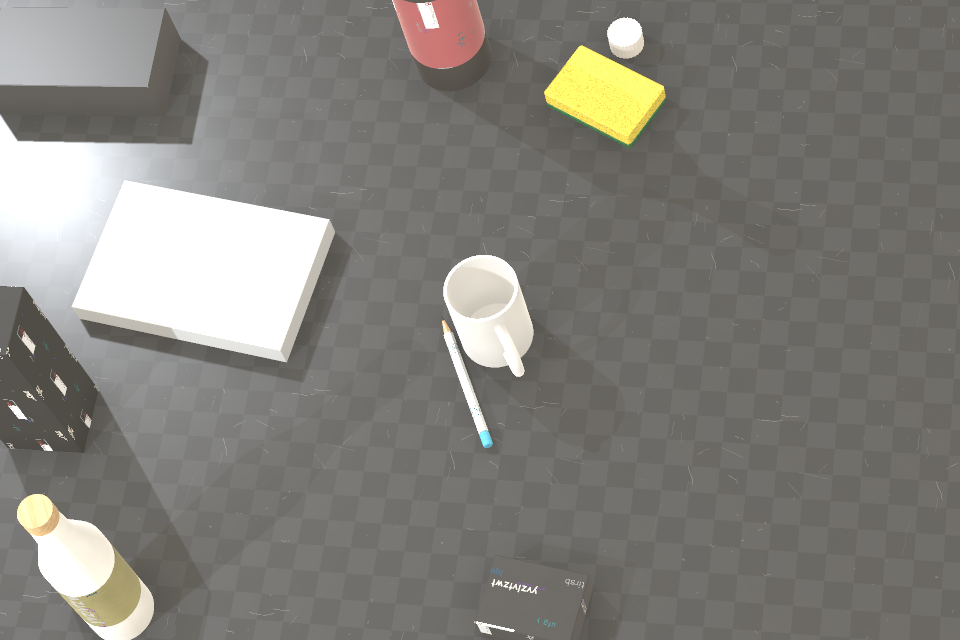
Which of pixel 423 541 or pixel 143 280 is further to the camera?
pixel 143 280

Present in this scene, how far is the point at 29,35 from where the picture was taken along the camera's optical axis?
7.618ft

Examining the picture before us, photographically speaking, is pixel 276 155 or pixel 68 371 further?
pixel 276 155

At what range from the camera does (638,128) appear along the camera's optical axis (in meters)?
2.199

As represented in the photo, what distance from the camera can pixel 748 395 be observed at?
207.0cm

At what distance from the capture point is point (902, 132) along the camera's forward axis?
2166 mm

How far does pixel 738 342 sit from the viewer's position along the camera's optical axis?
6.874 ft

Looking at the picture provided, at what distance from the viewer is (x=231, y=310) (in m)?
2.170

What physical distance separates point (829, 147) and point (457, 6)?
0.371 meters

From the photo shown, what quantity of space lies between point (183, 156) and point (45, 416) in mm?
335

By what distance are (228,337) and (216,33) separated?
14.37 inches

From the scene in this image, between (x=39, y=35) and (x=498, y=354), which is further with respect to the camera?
(x=39, y=35)

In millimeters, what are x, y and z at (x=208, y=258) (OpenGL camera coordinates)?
(-257, 58, -2201)

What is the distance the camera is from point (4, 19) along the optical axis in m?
2.337

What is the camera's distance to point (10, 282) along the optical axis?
225.8 centimetres

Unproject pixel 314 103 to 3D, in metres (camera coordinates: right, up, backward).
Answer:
(-0.163, 0.214, -2.294)

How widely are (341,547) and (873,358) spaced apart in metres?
0.502

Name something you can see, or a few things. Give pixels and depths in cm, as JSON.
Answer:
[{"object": "mug", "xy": [489, 312], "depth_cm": 214.8}, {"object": "box", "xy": [40, 381], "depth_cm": 205.0}]
